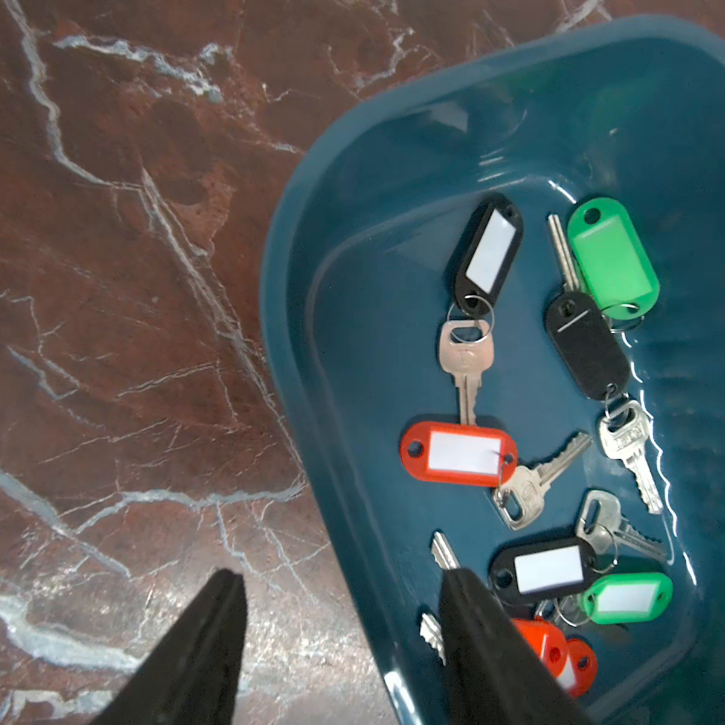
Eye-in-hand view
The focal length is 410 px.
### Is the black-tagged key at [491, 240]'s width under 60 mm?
Yes.

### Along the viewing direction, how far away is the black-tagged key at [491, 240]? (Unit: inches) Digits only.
6.5

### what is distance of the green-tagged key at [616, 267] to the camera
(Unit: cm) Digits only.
16.8

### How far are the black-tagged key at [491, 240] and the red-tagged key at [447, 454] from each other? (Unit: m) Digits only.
0.083

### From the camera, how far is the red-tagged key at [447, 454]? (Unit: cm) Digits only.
16.1

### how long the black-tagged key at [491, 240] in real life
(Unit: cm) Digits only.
4.9

